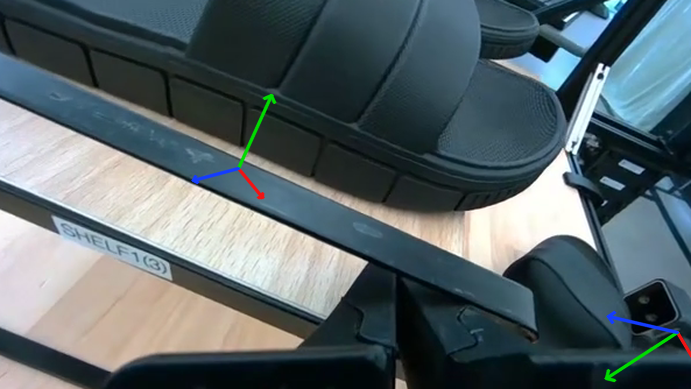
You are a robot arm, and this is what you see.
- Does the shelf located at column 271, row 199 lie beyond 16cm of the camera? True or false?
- false
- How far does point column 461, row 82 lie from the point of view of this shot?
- around 12.1cm
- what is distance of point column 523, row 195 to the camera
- around 44.4cm
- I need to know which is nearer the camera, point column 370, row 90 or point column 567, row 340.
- point column 370, row 90
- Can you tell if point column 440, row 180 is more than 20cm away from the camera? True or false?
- false
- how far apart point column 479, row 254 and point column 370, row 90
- around 27.7cm
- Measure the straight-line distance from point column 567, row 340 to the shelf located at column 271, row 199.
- around 27.2cm
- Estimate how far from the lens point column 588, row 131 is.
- around 66.8cm
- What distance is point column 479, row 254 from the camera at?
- around 35.2cm
